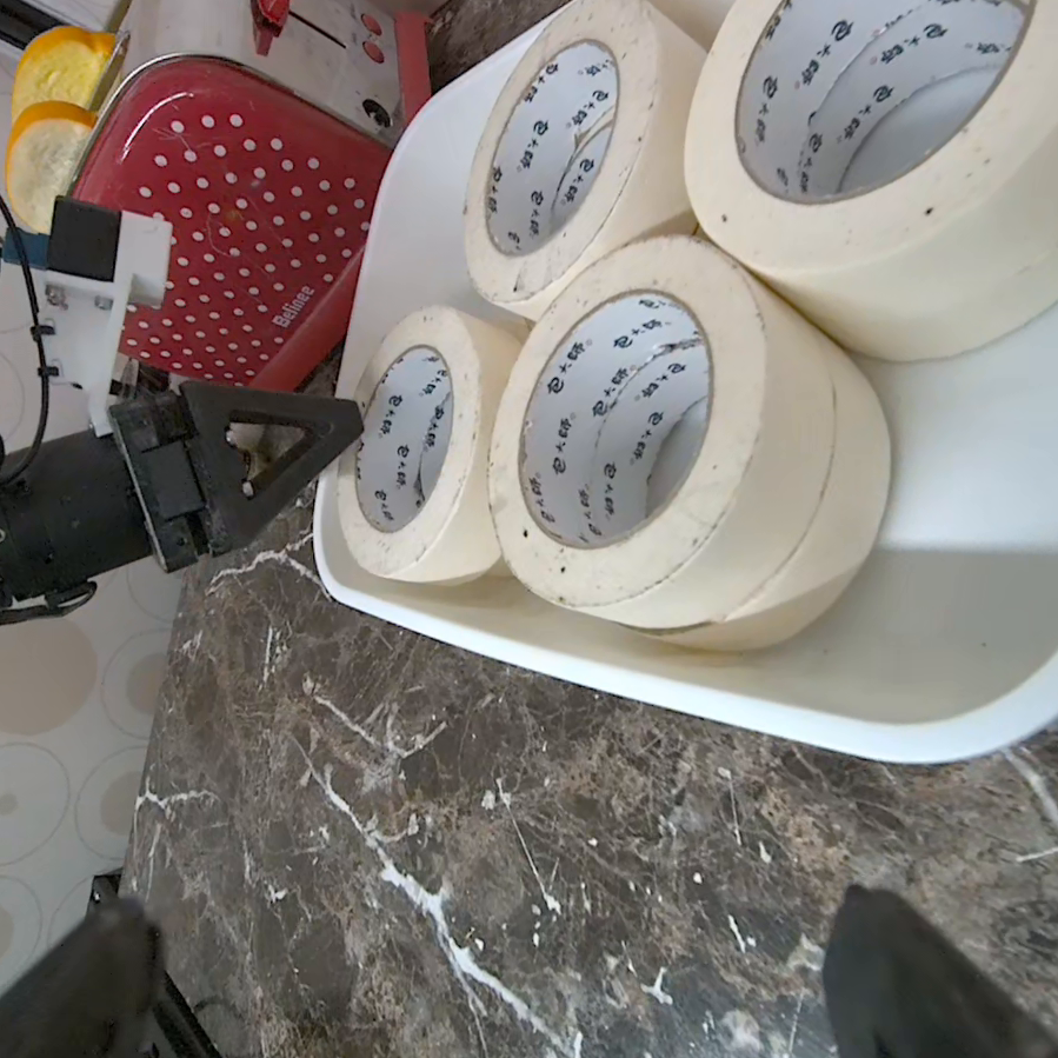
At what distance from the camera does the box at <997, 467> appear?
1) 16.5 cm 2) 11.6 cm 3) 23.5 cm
3
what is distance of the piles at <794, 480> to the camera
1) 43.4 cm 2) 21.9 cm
2
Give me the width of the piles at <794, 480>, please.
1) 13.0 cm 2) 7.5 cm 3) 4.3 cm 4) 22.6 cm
1
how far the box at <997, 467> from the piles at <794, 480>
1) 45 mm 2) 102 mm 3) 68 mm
3
